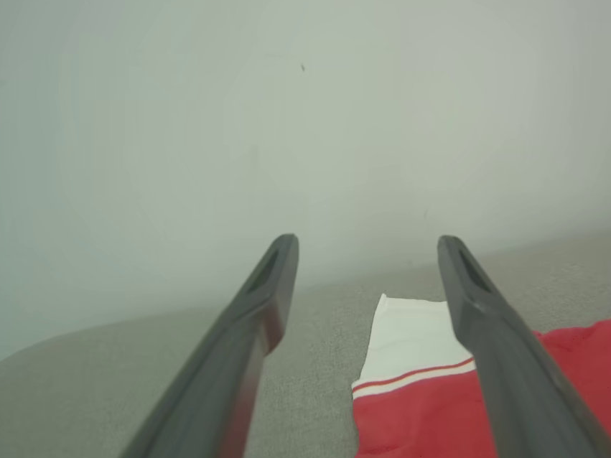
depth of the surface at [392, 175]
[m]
0.568 m
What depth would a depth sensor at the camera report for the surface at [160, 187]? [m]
0.538 m
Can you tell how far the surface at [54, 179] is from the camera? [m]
0.518 m
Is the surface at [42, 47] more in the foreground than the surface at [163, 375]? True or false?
false
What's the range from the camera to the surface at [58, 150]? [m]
0.506 m
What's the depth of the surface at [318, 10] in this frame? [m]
0.474 m
